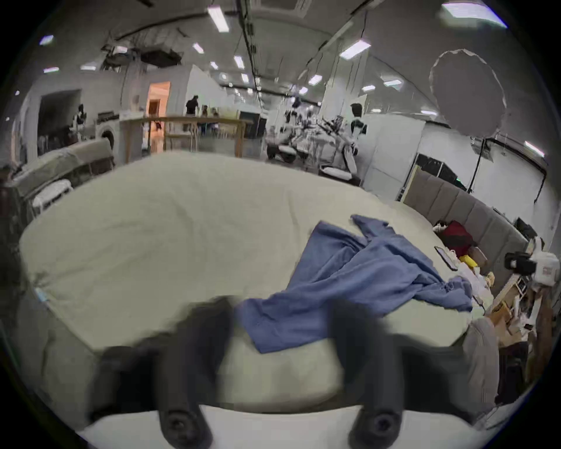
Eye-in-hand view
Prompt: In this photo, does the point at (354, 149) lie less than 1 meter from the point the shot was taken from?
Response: No

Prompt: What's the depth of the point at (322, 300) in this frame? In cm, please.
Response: 23.8 centimeters

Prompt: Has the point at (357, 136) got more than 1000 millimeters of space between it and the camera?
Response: Yes

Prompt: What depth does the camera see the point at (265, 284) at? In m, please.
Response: 0.257 meters

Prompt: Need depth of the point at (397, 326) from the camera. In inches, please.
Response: 8.6 inches

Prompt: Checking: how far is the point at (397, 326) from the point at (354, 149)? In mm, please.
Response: 2819 millimeters

